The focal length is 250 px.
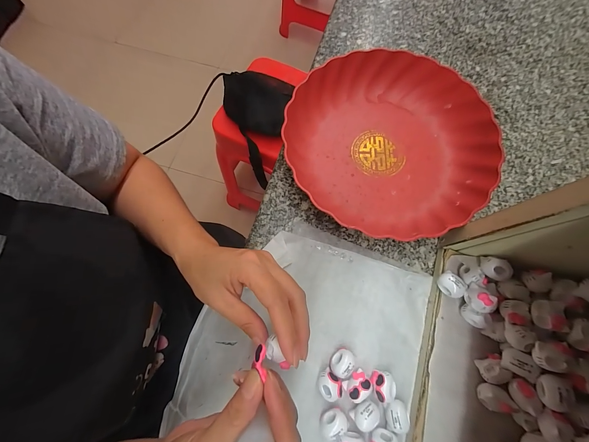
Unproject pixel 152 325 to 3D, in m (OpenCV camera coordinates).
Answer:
(-0.141, 0.104, 0.246)

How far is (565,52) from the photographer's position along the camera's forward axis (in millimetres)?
383

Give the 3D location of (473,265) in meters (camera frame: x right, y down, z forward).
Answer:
(0.182, 0.045, 0.252)

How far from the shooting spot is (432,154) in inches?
12.81

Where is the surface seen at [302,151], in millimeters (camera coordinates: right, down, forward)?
(10, -88, 316)

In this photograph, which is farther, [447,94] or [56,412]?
[447,94]

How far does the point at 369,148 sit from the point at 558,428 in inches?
12.17

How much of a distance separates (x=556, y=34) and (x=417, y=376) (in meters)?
0.560

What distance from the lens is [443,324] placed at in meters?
0.253

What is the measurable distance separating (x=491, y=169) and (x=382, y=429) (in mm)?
290

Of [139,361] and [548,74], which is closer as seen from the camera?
[139,361]

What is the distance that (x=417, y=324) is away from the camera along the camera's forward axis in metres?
0.264

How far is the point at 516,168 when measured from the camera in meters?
0.324

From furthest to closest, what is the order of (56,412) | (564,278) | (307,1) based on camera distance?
(307,1) > (564,278) > (56,412)

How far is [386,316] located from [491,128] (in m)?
0.248

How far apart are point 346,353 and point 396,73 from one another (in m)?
0.354

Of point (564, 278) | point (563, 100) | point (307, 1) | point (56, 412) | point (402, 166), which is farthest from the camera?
point (307, 1)

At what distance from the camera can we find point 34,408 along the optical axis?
0.526 ft

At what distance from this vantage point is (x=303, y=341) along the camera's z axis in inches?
7.08

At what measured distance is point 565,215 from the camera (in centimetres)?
15.4

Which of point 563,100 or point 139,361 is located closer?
point 139,361

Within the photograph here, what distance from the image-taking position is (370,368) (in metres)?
0.253

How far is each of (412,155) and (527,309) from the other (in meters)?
0.202
